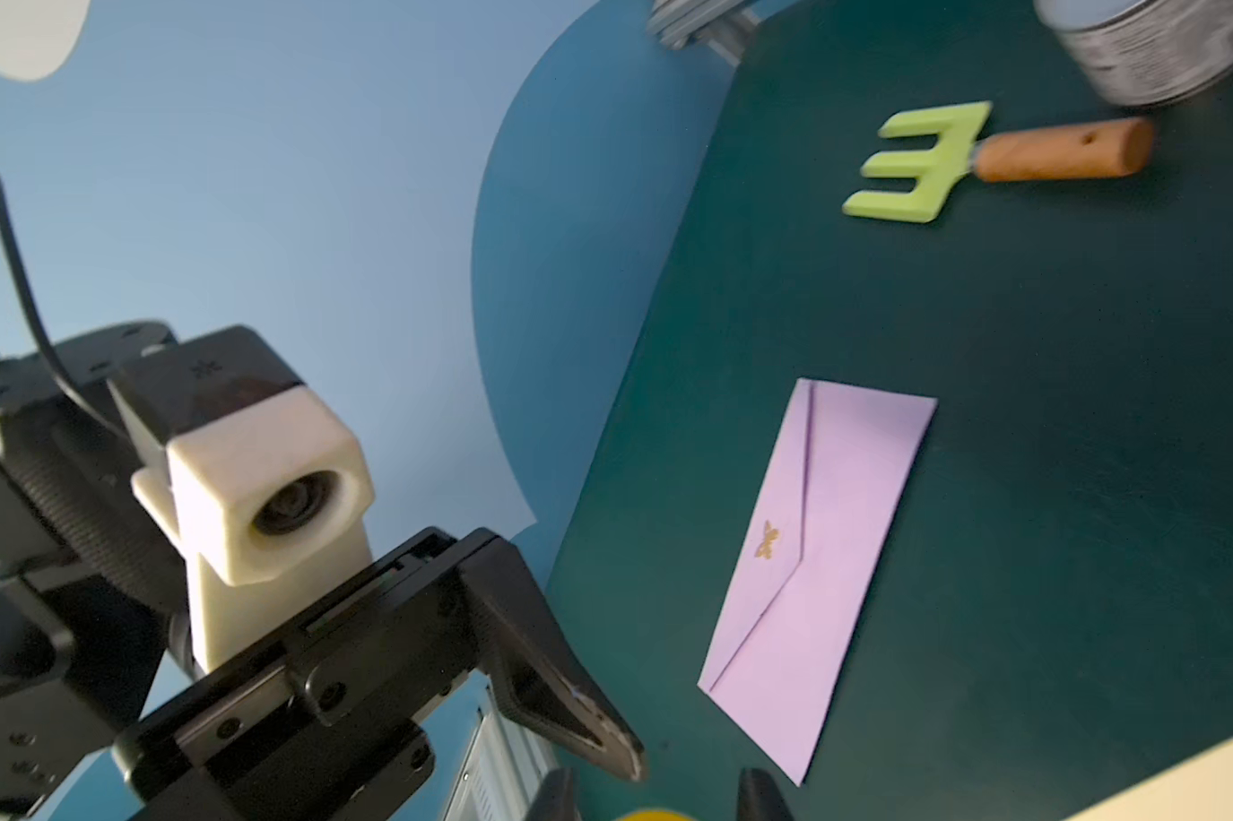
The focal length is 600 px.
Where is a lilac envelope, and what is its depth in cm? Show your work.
Pixel: (849, 428)
Endpoints: (746, 732), (867, 389)
Apparent size = √((867 − 746)² + (732 − 389)²) = 364 px
Actual size ≈ 22.1 cm
Distance = focal length × actual size ÷ apparent size = 600 × 22.1 ÷ 364 = 36.4 cm
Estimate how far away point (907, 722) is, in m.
0.306
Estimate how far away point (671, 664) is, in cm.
47.6
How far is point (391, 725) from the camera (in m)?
0.187
